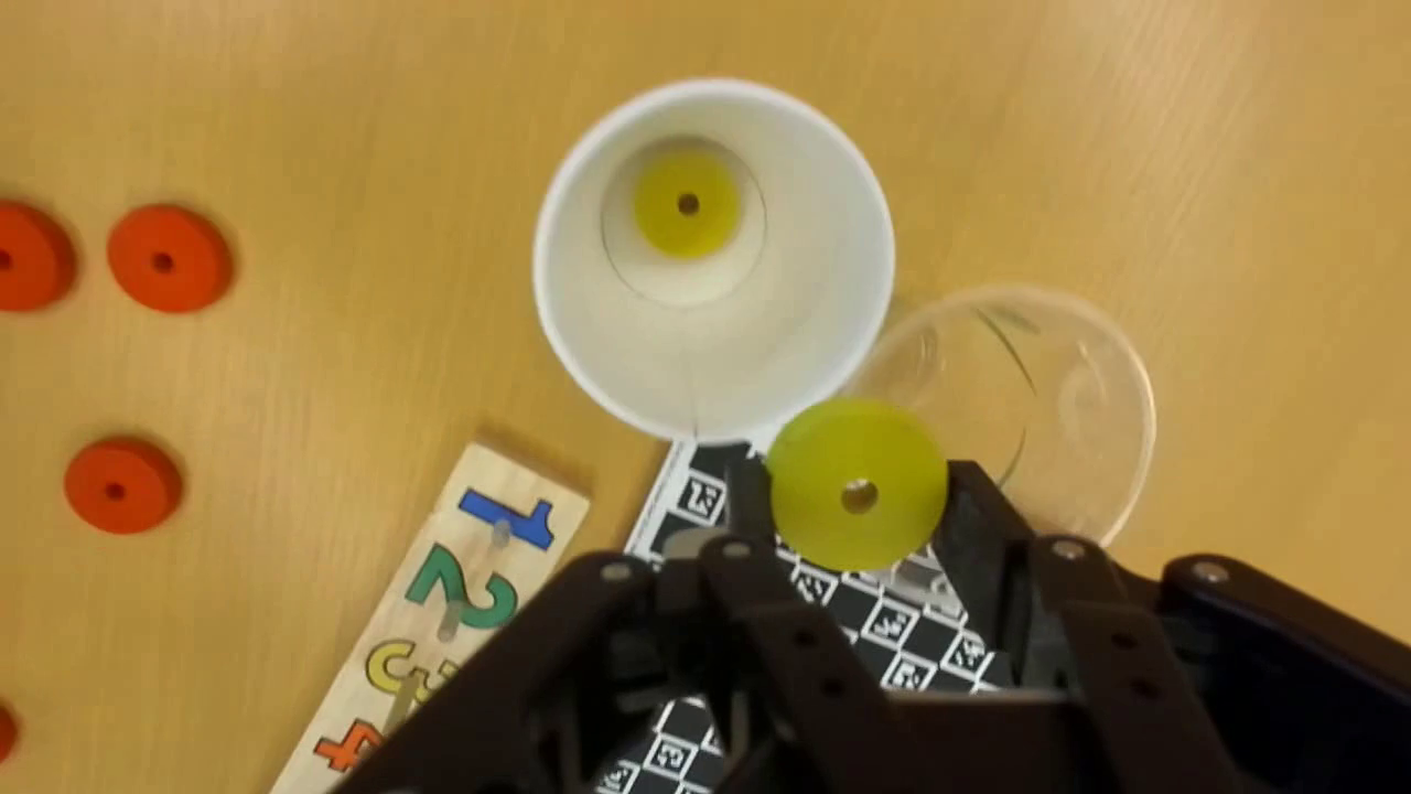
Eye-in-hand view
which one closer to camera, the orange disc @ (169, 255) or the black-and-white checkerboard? The closer one is the orange disc.
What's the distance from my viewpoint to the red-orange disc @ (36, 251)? I'd estimate 273 mm.
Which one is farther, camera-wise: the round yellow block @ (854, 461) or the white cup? It would be the white cup.
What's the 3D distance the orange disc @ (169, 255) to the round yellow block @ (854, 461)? Around 253 mm, point to point.
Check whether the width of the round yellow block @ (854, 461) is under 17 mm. nope
